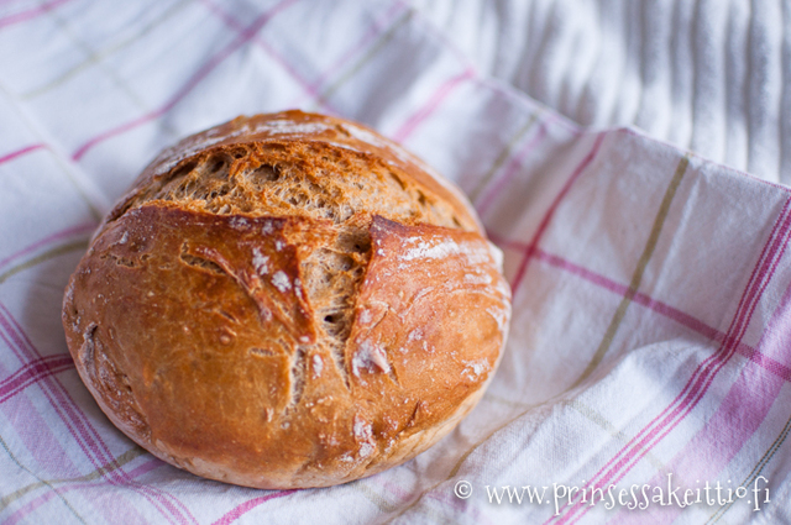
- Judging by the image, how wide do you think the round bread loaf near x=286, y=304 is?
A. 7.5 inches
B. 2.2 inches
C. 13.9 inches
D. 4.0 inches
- A.
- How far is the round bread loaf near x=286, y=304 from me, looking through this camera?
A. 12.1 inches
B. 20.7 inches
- A.
